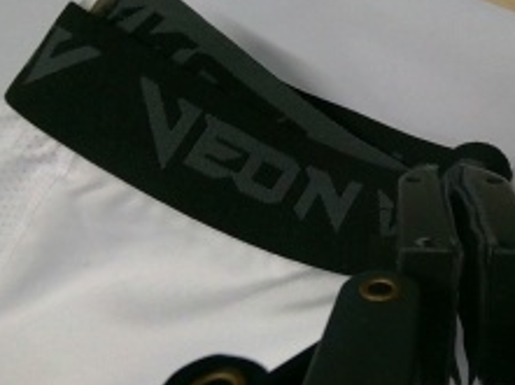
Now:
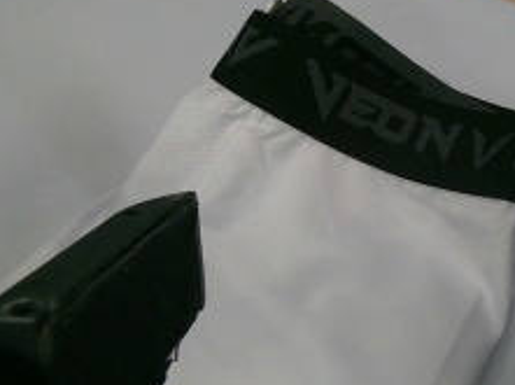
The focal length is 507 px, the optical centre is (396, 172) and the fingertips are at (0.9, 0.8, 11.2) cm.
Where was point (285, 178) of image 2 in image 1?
[109, 249]
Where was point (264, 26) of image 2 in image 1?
[82, 29]
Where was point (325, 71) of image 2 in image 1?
[167, 97]
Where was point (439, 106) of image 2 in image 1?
[332, 155]
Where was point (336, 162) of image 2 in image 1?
[179, 228]
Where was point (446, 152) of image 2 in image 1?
[339, 220]
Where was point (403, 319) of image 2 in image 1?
out of view
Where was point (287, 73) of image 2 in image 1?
[112, 98]
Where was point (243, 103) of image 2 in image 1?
[47, 141]
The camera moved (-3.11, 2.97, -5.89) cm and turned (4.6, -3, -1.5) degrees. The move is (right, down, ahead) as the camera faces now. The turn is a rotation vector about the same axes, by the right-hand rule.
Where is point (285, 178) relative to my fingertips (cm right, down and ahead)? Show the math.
Match in image 1: (109, 249)
Lens distortion: small
Without the rotation = (109, 249) rotated by (-4.6, 3, 1.5) degrees = (137, 281)
Shift in x = 137 - 285 = -148 px
Pixels from centre = 137 - 396 = -259 px
Depth = (focal length * move right - pixels from centre * move ahead) / shift = (507 * (-3.11) - (-259) * (-5.89)) / (-148) = (-1576.77 - 1525.51) / (-148) = -3102.28 / (-148) = 21.0 cm
Right of the camera = (x - centre x) * depth / focal length = (285 - 396) * 21.0 / 507 = -4.6 cm
Down from the camera = (y - centre y) * depth / focal length = (178 - 172) * 21.0 / 507 = 0.2 cm
Offset = (right, down, depth) - fingertips = (-4.6, 0.2, 21.0) - (0.9, 0.8, 11.2) = (-5.5, -0.6, 9.8) cm
Between the fingers? no
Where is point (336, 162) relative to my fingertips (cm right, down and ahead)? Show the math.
Match in image 1: (179, 228)
Lens distortion: small
Without the rotation = (179, 228) rotated by (-4.6, 3, 1.5) degrees = (206, 263)
Shift in x = 206 - 336 = -130 px
Pixels from centre = 206 - 396 = -190 px
Depth = (focal length * move right - pixels from centre * move ahead) / shift = (507 * (-3.11) - (-190) * (-5.89)) / (-130) = (-1576.77 - 1119.1) / (-130) = -2695.87 / (-130) = 20.7 cm
Right of the camera = (x - centre x) * depth / focal length = (336 - 396) * 20.7 / 507 = -2.4 cm
Down from the camera = (y - centre y) * depth / focal length = (162 - 172) * 20.7 / 507 = -0.4 cm
Offset = (right, down, depth) - fingertips = (-2.4, -0.4, 20.7) - (0.9, 0.8, 11.2) = (-3.3, -1.2, 9.5) cm
Between the fingers? no
